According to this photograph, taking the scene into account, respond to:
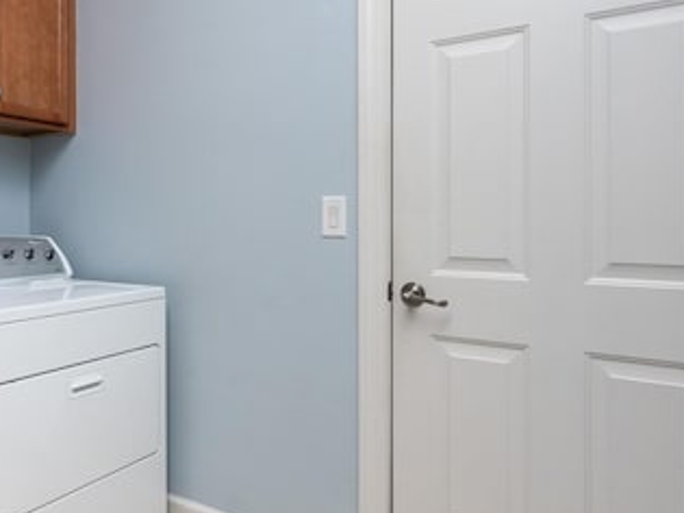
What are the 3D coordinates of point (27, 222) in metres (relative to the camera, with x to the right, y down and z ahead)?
(-1.30, -0.14, 2.35)

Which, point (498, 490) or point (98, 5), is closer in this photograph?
point (498, 490)

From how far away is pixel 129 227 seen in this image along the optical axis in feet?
6.98

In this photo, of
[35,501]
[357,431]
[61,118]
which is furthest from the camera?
[61,118]

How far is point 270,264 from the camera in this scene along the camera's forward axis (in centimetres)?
190

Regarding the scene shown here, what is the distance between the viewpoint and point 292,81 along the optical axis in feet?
6.01

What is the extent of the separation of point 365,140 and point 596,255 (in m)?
0.62

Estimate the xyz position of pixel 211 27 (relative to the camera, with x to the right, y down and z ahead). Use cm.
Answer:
(-43, -75, 195)

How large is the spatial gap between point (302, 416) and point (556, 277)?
2.63 feet

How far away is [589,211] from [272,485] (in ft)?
3.87

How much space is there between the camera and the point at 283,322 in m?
1.89

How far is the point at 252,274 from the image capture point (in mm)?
1927

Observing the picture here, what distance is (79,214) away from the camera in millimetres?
2225

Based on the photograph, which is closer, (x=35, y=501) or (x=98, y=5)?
(x=35, y=501)

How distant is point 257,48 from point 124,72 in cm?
56

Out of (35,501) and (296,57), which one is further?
(296,57)

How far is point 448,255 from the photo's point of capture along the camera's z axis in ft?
5.56

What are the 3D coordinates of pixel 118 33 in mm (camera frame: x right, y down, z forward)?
(-811, -808, 2105)

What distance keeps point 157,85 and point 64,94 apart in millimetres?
400

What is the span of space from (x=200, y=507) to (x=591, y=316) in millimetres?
1333

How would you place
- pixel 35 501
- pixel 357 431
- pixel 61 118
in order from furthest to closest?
pixel 61 118, pixel 357 431, pixel 35 501

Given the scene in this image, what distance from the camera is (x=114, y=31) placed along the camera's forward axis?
2113 millimetres

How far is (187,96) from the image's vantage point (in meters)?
2.00
